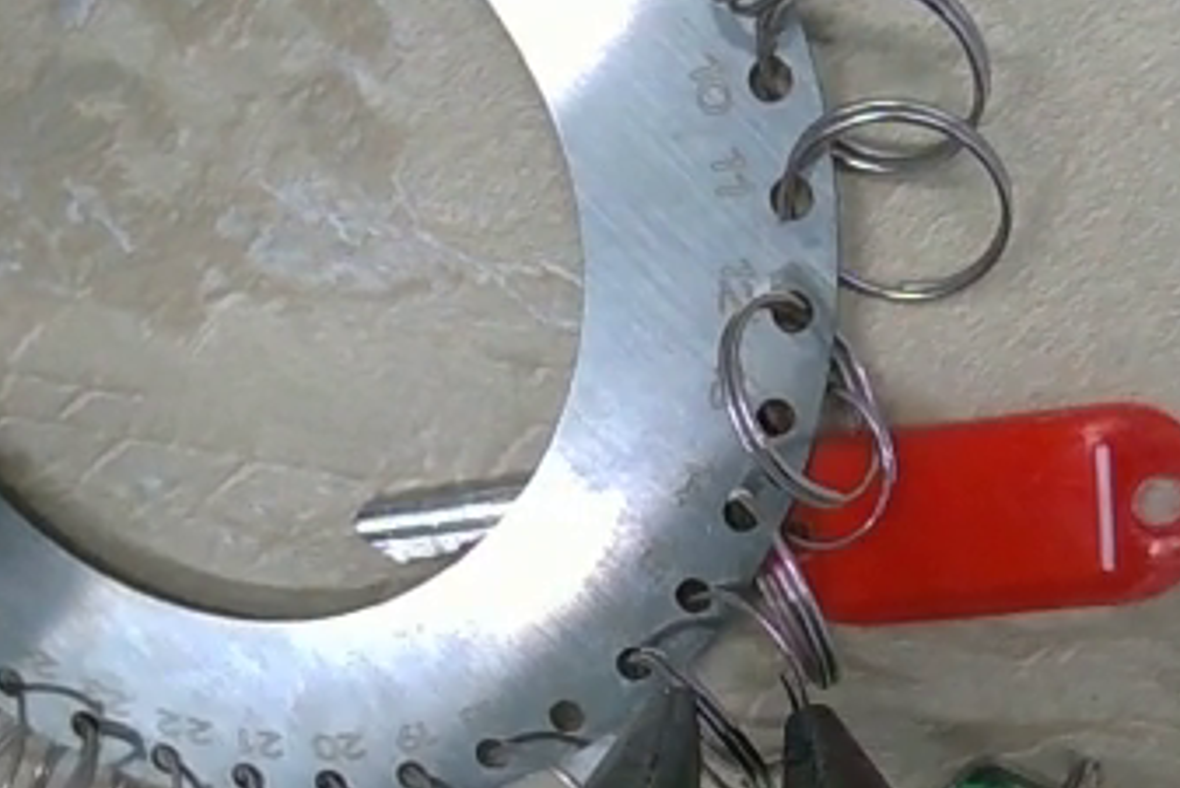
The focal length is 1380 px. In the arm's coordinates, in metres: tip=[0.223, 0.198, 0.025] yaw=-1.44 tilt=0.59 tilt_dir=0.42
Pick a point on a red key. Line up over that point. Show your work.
Red key: at (1055, 509)
Where the gripper would land: (763, 685)
Error right in the picture ≈ 0.032 m
Error up in the picture ≈ 0.024 m
Picture right, in the arm's axes = (cos(yaw), sin(yaw)) = (cos(-1.44), sin(-1.44)) = (0.130, -0.991)
Picture up, in the arm's axes = (-sin(yaw), cos(yaw)) = (0.991, 0.130)
Move = error right * picture right + error up * picture up = 0.032 * (0.130, -0.991) + 0.024 * (0.991, 0.130) = (0.028, -0.029) m
New position = tip + move = (0.223, 0.198) + (0.028, -0.029) = (0.251, 0.169) m
Distance to move = sqrt(0.028^2 + (-0.029)^2) = 0.040 m
Lined up before the move (within 0.02 m)? 0.040 >= 0.02, so no
